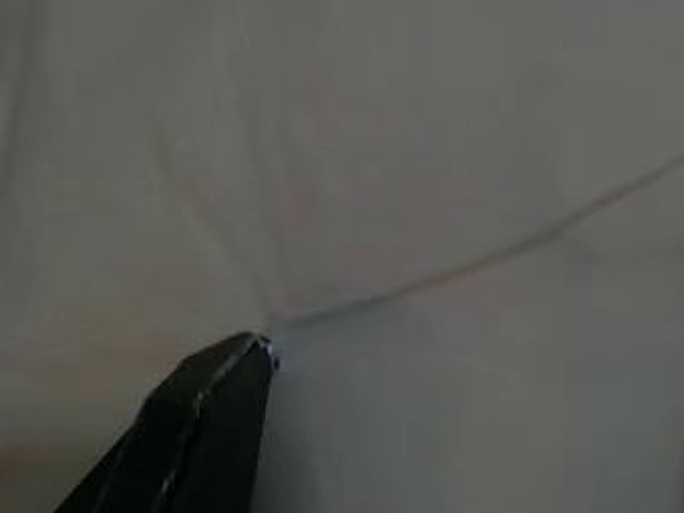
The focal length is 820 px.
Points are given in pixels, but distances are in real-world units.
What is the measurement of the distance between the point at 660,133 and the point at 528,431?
1.89 inches

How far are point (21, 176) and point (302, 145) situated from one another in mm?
41

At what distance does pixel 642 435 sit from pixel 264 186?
0.210 ft

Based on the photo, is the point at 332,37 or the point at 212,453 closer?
the point at 212,453

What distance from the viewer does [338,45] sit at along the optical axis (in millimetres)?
129

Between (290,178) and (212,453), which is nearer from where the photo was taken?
(212,453)

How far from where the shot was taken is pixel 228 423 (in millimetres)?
95

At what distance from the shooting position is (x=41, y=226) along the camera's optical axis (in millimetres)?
124

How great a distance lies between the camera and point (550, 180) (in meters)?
0.12

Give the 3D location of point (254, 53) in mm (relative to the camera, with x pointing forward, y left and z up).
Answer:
(131, 13, 32)

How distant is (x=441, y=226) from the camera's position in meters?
0.12

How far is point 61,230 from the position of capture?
124 mm

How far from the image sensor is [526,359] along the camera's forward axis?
110 mm

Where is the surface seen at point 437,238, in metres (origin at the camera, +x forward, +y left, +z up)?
(0.117, -0.014, 0.003)

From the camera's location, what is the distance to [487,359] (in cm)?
11.0

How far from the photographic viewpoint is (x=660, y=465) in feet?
0.33

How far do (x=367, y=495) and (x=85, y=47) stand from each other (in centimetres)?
8.3

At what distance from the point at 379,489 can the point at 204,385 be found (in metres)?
0.03

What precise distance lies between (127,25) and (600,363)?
9.1cm

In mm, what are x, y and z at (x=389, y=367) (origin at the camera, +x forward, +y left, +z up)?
(112, -7, -15)
